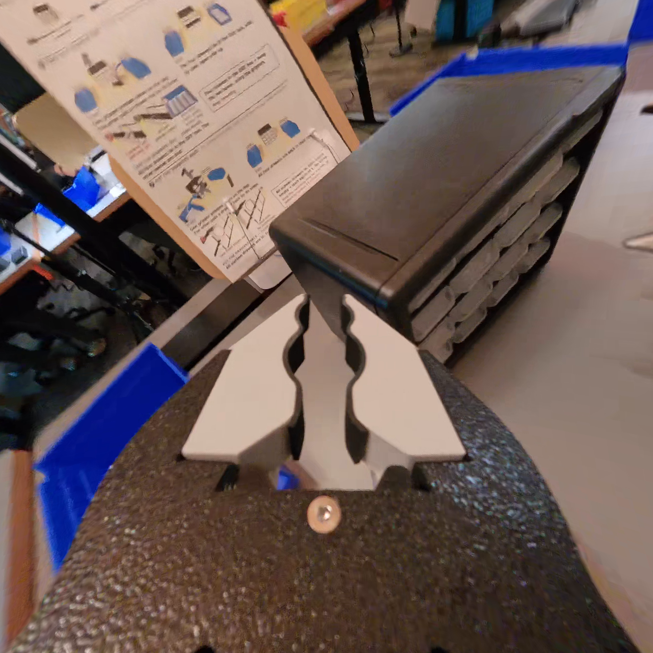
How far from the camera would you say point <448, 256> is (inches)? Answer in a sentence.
In camera coordinates, point <448, 256> has a depth of 7.0 in.
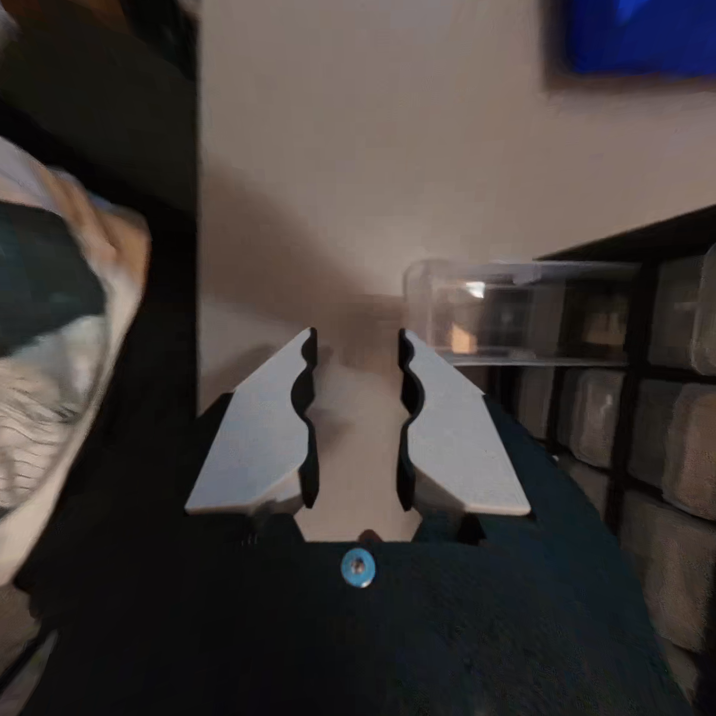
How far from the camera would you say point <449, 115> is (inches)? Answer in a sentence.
In camera coordinates, point <449, 115> has a depth of 9.5 in.
